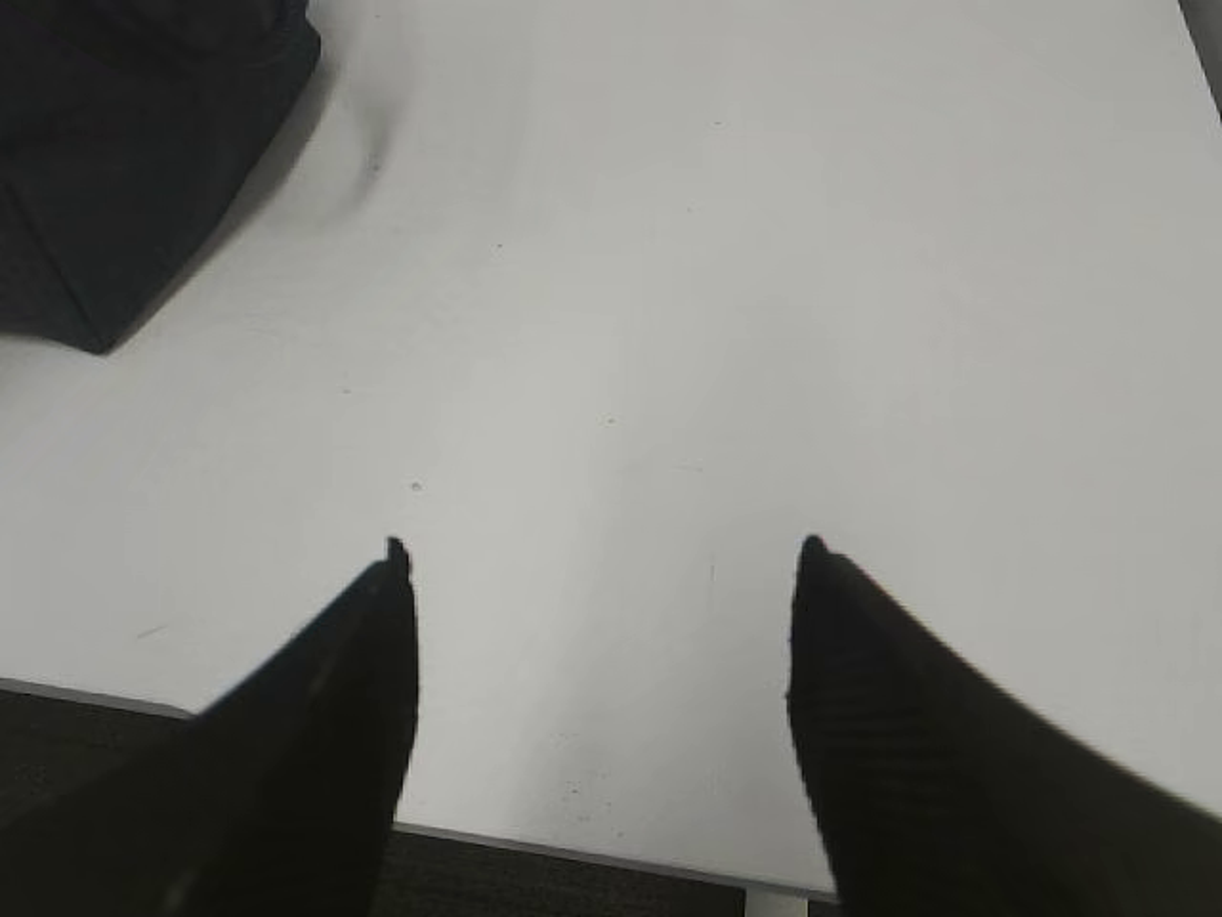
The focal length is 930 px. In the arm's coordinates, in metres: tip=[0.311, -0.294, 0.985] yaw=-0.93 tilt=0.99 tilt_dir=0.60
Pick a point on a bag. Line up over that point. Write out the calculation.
Bag: at (142, 106)
Spot straight below the gripper: (562, 865)
Error right in the image ≈ -0.174 m
Error up in the image ≈ 0.276 m
Image right, in the arm's axes = (cos(yaw), sin(yaw)) = (cos(-0.93), sin(-0.93)) = (0.598, -0.802)
Image up, in the arm's axes = (-sin(yaw), cos(yaw)) = (0.802, 0.598)
Move = error right × image right + error up × image up = -0.174 × (0.598, -0.802) + 0.276 × (0.802, 0.598) = (0.117, 0.305) m
Goal = tip + move = (0.311, -0.294) + (0.117, 0.305) = (0.428, 0.011) m
Length of the move = √(0.117² + 0.305²) = 0.327 m
Lined up before moving (within 0.02 m)? 0.327 ≥ 0.02, so no
